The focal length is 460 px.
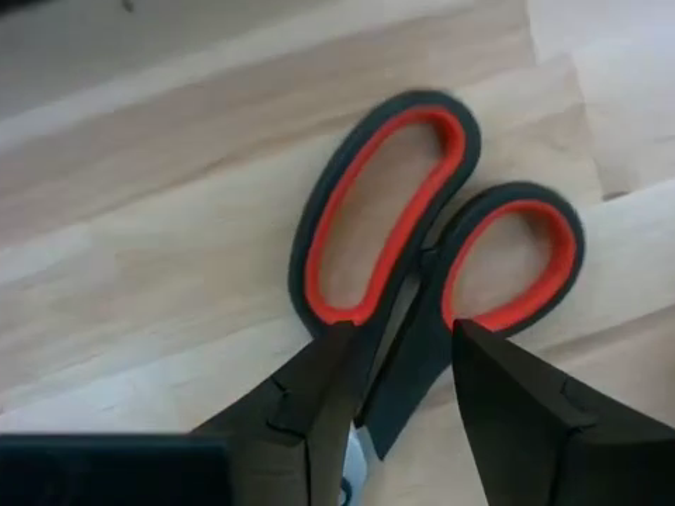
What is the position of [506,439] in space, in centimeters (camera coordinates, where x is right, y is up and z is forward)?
(2.9, -3.1, 7.4)

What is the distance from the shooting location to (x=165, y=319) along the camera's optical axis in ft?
0.443

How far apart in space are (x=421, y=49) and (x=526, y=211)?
0.054 metres

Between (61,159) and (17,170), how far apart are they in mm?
12

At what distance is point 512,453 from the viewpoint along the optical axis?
0.238ft

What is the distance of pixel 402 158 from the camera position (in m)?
0.127

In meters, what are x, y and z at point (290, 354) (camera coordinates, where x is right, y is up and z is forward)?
(-0.014, -0.031, 0.137)

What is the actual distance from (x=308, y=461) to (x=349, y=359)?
0.031 m

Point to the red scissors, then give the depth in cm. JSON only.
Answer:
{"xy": [425, 224], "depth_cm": 12.4}

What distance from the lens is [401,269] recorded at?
0.126 metres

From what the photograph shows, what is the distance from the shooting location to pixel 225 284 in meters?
0.133

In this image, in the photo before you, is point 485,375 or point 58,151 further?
point 58,151

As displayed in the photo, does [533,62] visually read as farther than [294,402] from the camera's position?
Yes

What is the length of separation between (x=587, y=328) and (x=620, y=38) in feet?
0.280

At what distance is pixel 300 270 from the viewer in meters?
0.126

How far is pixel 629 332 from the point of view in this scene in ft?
0.451

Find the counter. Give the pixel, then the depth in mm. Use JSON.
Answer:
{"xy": [123, 267], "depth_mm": 132}

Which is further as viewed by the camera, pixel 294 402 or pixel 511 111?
pixel 511 111

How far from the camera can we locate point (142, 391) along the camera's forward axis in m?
0.138
